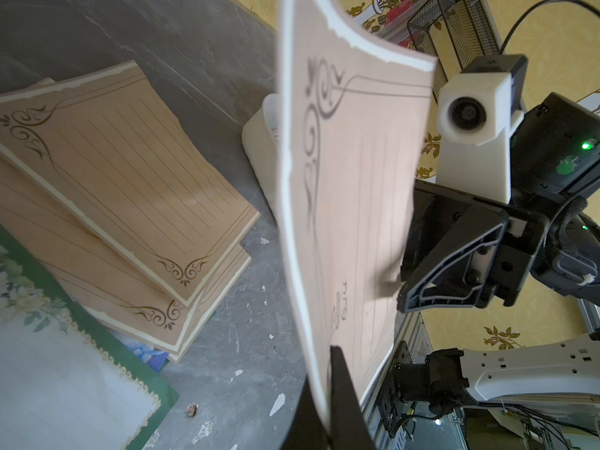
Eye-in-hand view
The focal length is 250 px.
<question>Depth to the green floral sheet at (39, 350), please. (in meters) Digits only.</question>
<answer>0.165</answer>
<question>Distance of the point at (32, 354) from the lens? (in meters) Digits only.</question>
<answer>0.163</answer>
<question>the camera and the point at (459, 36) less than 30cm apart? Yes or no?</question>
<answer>no</answer>
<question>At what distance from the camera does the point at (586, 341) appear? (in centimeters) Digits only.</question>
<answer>32.6</answer>
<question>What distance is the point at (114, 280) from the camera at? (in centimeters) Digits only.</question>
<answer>19.6</answer>
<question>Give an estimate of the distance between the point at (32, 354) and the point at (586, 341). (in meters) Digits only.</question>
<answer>0.596</answer>
